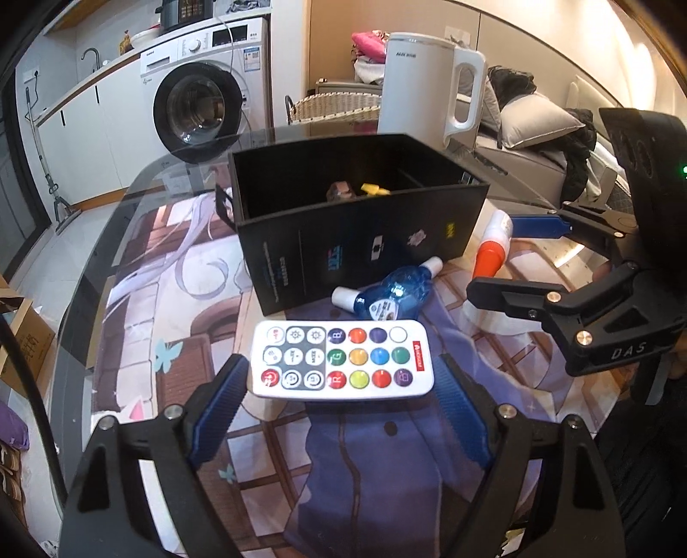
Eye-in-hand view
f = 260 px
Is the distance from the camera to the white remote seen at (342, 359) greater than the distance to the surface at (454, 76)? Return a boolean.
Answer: false
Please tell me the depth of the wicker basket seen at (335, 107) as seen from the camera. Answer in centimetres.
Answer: about 100.8 centimetres
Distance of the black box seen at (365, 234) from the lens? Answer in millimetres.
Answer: about 155 millimetres
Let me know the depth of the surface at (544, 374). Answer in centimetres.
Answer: about 14.2 centimetres
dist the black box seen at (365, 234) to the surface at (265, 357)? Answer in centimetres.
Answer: about 9.0 centimetres
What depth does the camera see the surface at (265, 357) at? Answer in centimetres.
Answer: about 11.8 centimetres
